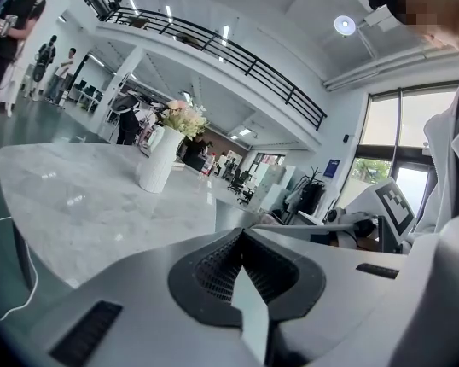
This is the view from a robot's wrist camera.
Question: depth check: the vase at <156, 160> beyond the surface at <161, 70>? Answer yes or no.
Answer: no

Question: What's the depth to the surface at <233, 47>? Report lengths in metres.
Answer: 2.309m

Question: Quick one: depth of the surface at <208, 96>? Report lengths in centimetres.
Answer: 380.8cm

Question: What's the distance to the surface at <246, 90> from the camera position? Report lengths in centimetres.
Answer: 249.3cm

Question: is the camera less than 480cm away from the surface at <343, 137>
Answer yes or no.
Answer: yes

